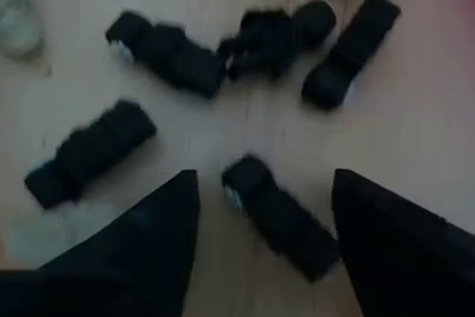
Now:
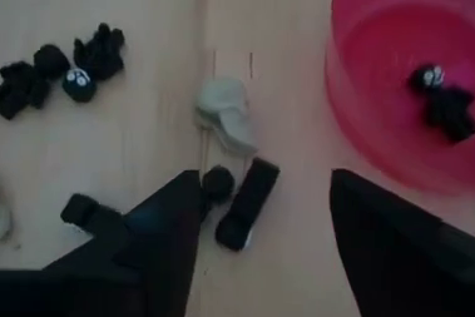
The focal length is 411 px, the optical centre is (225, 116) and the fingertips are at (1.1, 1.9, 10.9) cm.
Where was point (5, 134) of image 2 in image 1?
out of view
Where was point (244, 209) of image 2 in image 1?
[350, 52]
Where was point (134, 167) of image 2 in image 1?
out of view
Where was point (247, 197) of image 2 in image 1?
[357, 37]
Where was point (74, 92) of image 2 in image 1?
out of view
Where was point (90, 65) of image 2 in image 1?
out of view
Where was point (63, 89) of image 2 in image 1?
out of view
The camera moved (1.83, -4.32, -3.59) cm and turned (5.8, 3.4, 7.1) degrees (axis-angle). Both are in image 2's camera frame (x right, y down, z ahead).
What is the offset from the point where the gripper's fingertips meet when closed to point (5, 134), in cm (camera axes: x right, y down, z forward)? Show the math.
Same point in image 1: out of view, so can't triangulate
Estimated depth ≈ 16.6 cm
Right of the camera = (x - centre x) × depth / focal length = (5 - 225) × 16.6 / 411 = -8.9 cm
Down from the camera = (y - centre y) × depth / focal length = (134 - 116) × 16.6 / 411 = 0.7 cm
Offset = (right, down, depth) - fingertips = (-8.9, 0.7, 16.6) - (1.1, 1.9, 10.9) = (-10.0, -1.2, 5.7) cm
Between the fingers? no
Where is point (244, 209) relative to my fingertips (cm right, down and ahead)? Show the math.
Same point in image 1: (350, 52)
Lens distortion: small
Without the rotation = (350, 52) rotated by (-5.8, -3.4, -7.1) degrees = (316, 82)
Parallax in y = 82 - 209 = -127 px
Pixels from centre = 82 - 116 = -34 px
Depth = (focal length × move down - pixels from centre × move ahead) / parallax = (411 × (-4.32) - (-34) × (-3.59)) / (-127) = (-1775.52 - 122.06) / (-127) = -1897.58 / (-127) = 14.9 cm
Right of the camera = (x - centre x) × depth / focal length = (244 - 225) × 14.9 / 411 = 0.7 cm
Down from the camera = (y - centre y) × depth / focal length = (209 - 116) × 14.9 / 411 = 3.4 cm
Offset = (right, down, depth) - fingertips = (0.7, 3.4, 14.9) - (1.1, 1.9, 10.9) = (-0.4, 1.5, 4.0) cm
Between the fingers? no
